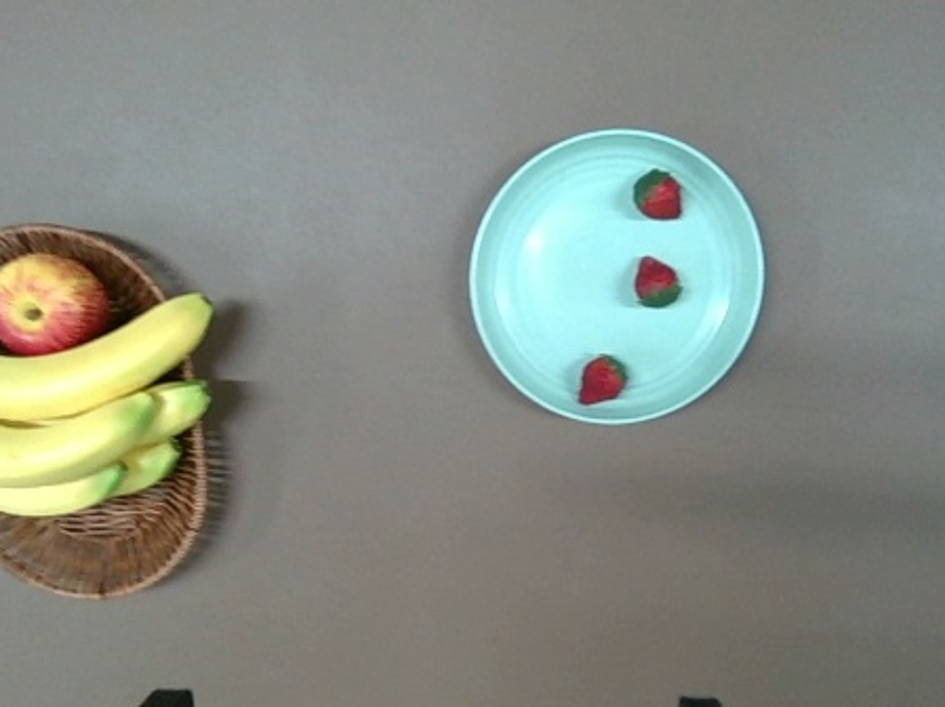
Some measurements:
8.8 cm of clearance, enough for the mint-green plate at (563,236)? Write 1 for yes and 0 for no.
0
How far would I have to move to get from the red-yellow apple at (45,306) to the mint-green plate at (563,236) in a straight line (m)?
It's about 0.351 m.
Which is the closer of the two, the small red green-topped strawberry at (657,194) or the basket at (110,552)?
The small red green-topped strawberry, I think.
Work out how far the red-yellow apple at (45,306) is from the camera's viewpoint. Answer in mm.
That's 535 mm.
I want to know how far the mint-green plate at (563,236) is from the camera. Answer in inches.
22.5 in.
